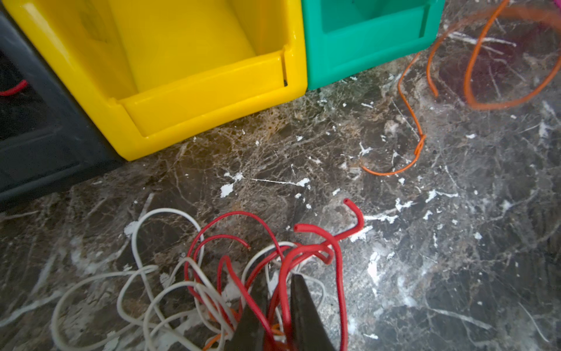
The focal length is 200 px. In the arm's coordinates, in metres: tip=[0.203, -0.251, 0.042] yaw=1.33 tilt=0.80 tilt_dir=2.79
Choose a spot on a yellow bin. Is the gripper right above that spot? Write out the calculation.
Yellow bin: at (209, 100)
Going straight down, the gripper lands at: (278, 286)
Error right in the picture ≈ -0.041 m
Error up in the picture ≈ 0.092 m
Picture right, in the arm's axes = (cos(yaw), sin(yaw)) = (cos(1.33), sin(1.33)) = (0.238, 0.971)
Picture up, in the arm's axes = (-sin(yaw), cos(yaw)) = (-0.971, 0.238)
Move = error right * picture right + error up * picture up = -0.041 * (0.238, 0.971) + 0.092 * (-0.971, 0.238) = (-0.099, -0.018) m
New position = tip + move = (0.203, -0.251) + (-0.099, -0.018) = (0.104, -0.269) m
Distance to move = sqrt((-0.099)^2 + (-0.018)^2) = 0.101 m
Lined up (within 0.02 m)? 0.101 >= 0.02, so no
